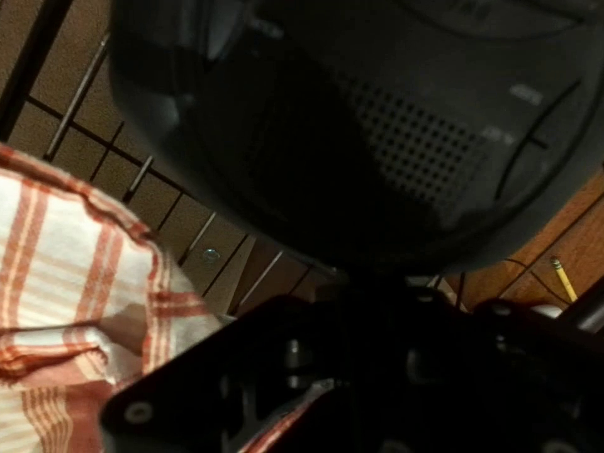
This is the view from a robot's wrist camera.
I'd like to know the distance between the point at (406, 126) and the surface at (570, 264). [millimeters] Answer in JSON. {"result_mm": 590}
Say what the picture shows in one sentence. The picture shows a close view of a dark plastic object with a perforated patch, next to a striped cloth and metal bars, with black gripper parts at the bottom.
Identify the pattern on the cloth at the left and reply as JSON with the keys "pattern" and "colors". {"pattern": "striped plaid", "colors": ["white", "reddish-orange"]}
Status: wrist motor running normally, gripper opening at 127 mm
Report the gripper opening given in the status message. 127 mm
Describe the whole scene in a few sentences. A dark, rounded plastic object with a grid of small holes fills the upper part of the view, above black gripper parts. A white cloth with reddish-orange stripes lies at the left, and thin metal bars run behind it. A brown surface and a small yellow pencil-like object can be seen in the background.
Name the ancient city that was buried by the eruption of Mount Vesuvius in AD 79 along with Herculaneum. Pompeii
